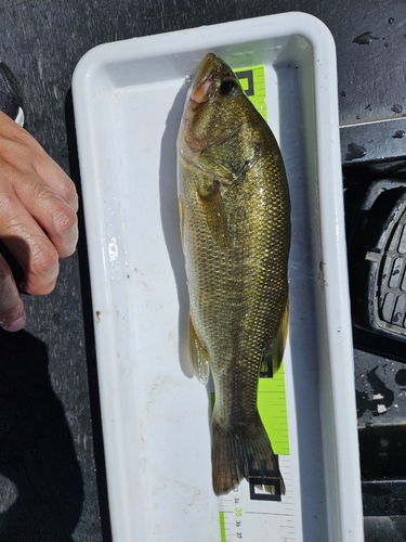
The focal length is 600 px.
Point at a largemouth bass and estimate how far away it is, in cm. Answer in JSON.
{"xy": [233, 265], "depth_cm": 44.6}
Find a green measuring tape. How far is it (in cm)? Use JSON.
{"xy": [276, 382], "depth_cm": 49.3}
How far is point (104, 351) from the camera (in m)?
0.48
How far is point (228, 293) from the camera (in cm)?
45.2
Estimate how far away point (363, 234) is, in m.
0.49
